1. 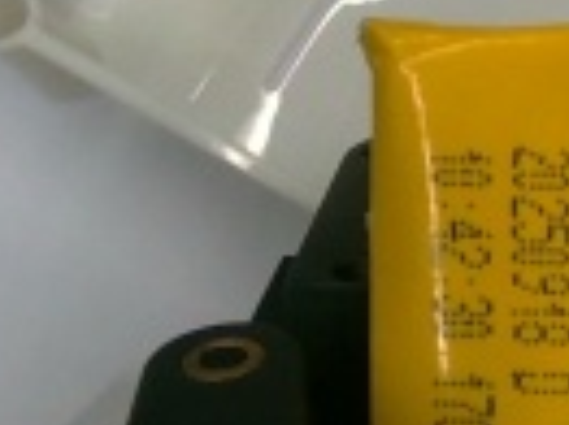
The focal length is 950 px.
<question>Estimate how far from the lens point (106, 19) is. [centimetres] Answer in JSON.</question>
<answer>{"result_cm": 27.4}</answer>
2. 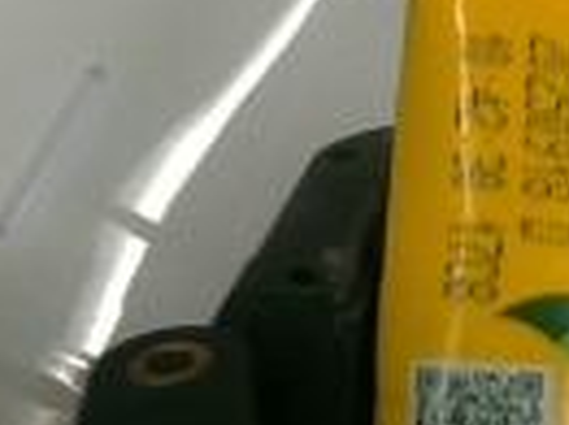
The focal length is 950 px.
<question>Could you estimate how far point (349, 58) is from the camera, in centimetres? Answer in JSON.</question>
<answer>{"result_cm": 18.8}</answer>
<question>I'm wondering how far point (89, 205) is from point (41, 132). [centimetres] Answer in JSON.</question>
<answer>{"result_cm": 1.8}</answer>
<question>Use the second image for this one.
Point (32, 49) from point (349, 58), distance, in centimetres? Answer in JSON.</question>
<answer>{"result_cm": 6.1}</answer>
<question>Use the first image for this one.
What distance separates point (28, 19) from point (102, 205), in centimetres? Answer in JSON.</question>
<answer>{"result_cm": 5.0}</answer>
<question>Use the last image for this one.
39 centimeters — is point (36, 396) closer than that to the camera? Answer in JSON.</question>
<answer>{"result": true}</answer>
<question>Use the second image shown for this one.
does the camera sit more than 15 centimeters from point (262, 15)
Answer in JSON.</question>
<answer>{"result": true}</answer>
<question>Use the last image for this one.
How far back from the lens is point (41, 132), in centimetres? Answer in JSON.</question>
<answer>{"result_cm": 19.6}</answer>
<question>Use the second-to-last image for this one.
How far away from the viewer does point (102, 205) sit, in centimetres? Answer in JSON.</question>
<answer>{"result_cm": 26.0}</answer>
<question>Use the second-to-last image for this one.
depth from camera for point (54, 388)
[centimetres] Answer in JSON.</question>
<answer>{"result_cm": 25.2}</answer>
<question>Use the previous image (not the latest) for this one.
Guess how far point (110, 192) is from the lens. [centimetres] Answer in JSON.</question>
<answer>{"result_cm": 26.1}</answer>
